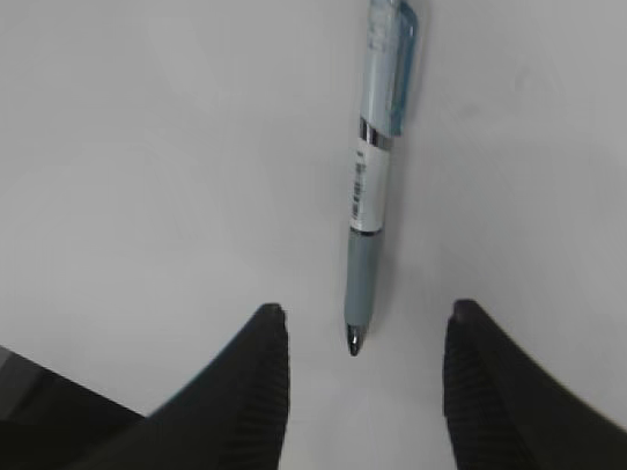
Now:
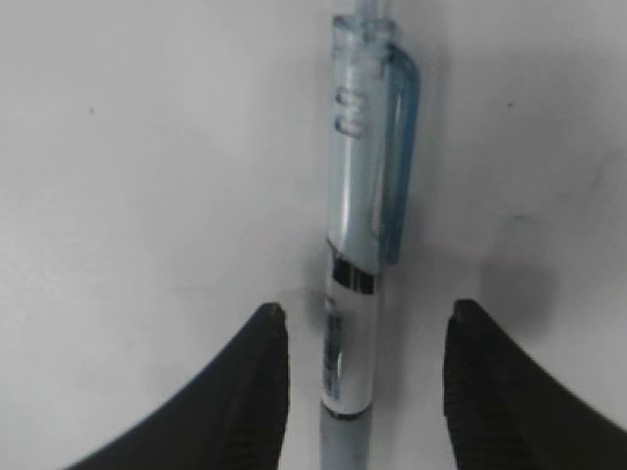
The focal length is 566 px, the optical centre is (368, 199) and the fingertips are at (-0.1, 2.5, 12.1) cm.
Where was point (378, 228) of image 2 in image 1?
[391, 109]
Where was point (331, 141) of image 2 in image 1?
[365, 54]
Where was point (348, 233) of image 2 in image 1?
[373, 109]
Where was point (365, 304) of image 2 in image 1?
[381, 156]
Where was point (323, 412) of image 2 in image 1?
[350, 232]
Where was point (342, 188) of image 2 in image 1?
[370, 81]
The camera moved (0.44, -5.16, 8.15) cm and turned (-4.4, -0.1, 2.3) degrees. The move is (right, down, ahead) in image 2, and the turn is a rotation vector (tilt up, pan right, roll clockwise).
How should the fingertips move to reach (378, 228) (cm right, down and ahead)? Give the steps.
Same point in image 1: (391, 109)
Lens distortion: small
With the camera's turn undone = (391, 109) rotated by (4.4, 0.1, -2.3) degrees = (388, 63)
Disparity in y = 63 − 228 = -165 px
Pixels from centre = 63 − 199 = -136 px
Depth = (focal length × move down − pixels from centre × move ahead) / disparity = (566 × (-5.16) − (-136) × 8.15) / (-165) = (-2920.56 − (-1108.4)) / (-165) = -1812.16 / (-165) = 11.0 cm
Right of the camera = (x − centre x) × depth / focal length = (378 − 368) × 11.0 / 566 = 0.2 cm
Down from the camera = (y − centre y) × depth / focal length = (228 − 199) × 11.0 / 566 = 0.6 cm
From the fingertips = (right, down, depth) − fingertips = (0.2, 0.6, 11.0) − (-0.1, 2.5, 12.1) = (0.3, -1.9, -1.1) cm
Is that point where the fingertips would close? no
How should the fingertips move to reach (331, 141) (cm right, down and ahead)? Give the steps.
Same point in image 1: (365, 54)
Lens distortion: small
With the camera's turn undone = (365, 54) rotated by (4.4, 0.1, -2.3) degrees = (359, 7)
Disparity in y = 7 − 141 = -134 px
Pixels from centre = 7 − 199 = -192 px
Depth = (focal length × move down − pixels from centre × move ahead) / disparity = (566 × (-5.16) − (-192) × 8.15) / (-134) = (-2920.56 − (-1564.8)) / (-134) = -1355.76 / (-134) = 10.1 cm
Right of the camera = (x − centre x) × depth / focal length = (331 − 368) × 10.1 / 566 = -0.7 cm
Down from the camera = (y − centre y) × depth / focal length = (141 − 199) × 10.1 / 566 = -1.0 cm
From the fingertips = (right, down, depth) − fingertips = (-0.7, -1.0, 10.1) − (-0.1, 2.5, 12.1) = (-0.6, -3.5, -2.0) cm
Is that point where the fingertips would close? no
